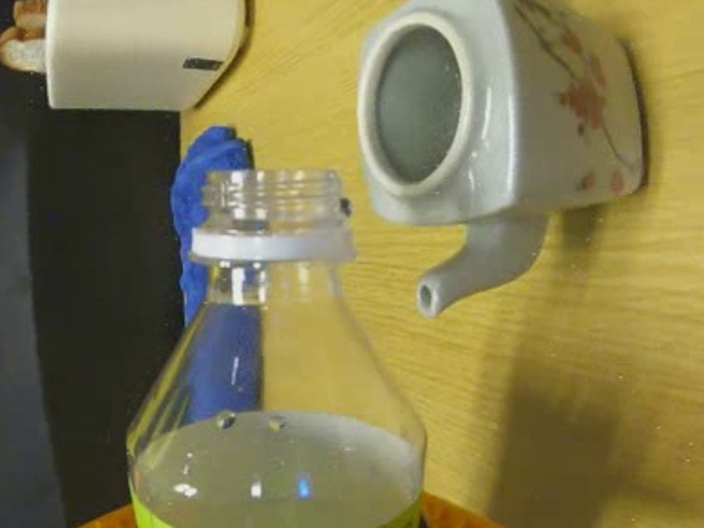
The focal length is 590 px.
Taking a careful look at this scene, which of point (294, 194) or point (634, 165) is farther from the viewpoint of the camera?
point (634, 165)

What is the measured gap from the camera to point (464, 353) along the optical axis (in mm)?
208

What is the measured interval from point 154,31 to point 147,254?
12.45 inches

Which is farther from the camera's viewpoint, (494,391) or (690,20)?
(494,391)

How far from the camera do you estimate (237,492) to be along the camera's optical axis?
0.286 ft

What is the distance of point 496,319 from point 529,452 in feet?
0.171

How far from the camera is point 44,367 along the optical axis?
55.9 centimetres

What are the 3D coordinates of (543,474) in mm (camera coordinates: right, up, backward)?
(64, -76, -169)

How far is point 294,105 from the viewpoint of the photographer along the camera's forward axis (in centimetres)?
33.8

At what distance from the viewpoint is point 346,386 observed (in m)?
0.098

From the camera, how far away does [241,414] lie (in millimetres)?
92

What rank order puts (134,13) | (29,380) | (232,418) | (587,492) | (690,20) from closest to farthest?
(232,418), (690,20), (587,492), (134,13), (29,380)

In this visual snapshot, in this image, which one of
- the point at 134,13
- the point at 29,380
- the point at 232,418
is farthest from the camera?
the point at 29,380

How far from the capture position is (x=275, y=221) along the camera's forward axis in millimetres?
96

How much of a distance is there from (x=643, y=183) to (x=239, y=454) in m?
0.120

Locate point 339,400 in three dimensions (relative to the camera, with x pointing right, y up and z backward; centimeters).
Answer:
(-0.2, -2.6, -9.6)

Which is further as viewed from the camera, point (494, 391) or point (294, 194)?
point (494, 391)

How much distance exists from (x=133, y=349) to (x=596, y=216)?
22.43 inches

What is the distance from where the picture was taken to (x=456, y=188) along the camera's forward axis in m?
0.113

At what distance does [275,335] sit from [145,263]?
0.554 metres

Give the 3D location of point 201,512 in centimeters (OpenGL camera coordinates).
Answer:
(-2.4, -4.8, -8.6)

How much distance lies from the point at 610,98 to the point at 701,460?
100 mm

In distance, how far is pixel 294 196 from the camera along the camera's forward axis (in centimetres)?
9.6
